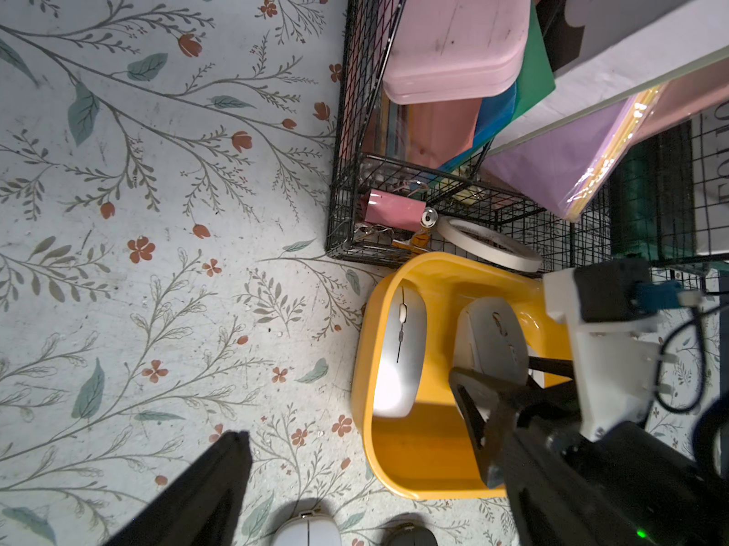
- which farther pixel 157,348 vs pixel 315,88: pixel 315,88
- pixel 50,127 camera depth (m): 0.206
- direct distance pixel 50,127–pixel 48,420 (m): 0.177
- est. distance pixel 639,35 to pixel 157,348 (m): 0.322
- measured distance pixel 183,126 to pixel 276,454 (m): 0.247
- nearest to cam (pixel 639,35|pixel 276,454): pixel 639,35
